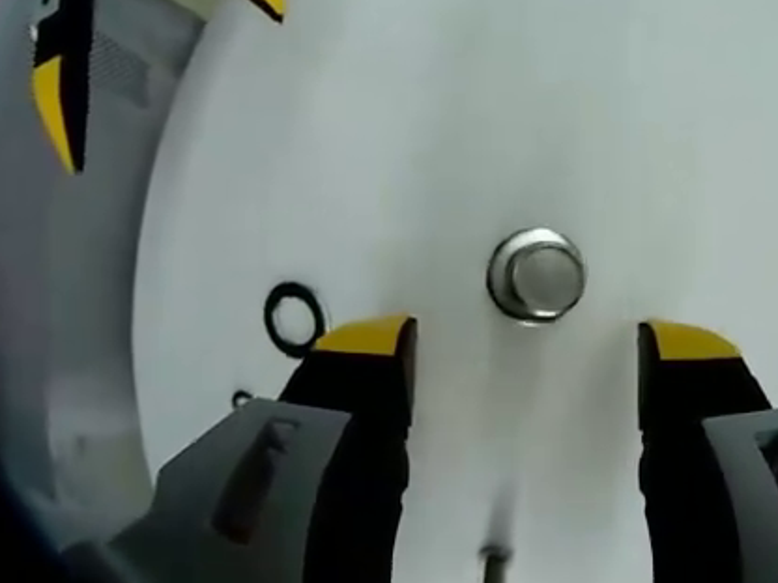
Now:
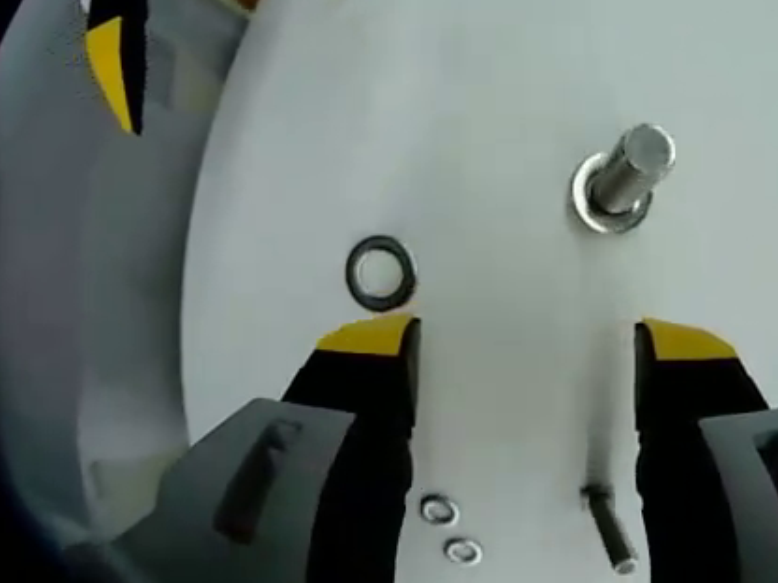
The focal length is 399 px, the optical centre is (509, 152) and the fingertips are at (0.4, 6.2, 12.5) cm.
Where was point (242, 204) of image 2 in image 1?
[184, 223]
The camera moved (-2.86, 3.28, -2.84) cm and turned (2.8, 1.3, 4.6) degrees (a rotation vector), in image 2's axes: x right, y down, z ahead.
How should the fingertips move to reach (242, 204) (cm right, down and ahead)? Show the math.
Match in image 1: (184, 223)
Lens distortion: too large to triangulate
Depth ≈ 18.2 cm
Right of the camera ≈ -14.7 cm
Down from the camera ≈ 2.9 cm
From the fingertips = (right, down, depth) − fingertips = (-14.7, 2.9, 18.2) − (0.4, 6.2, 12.5) = (-15.1, -3.3, 5.7) cm
Is that point where the fingertips would close? no
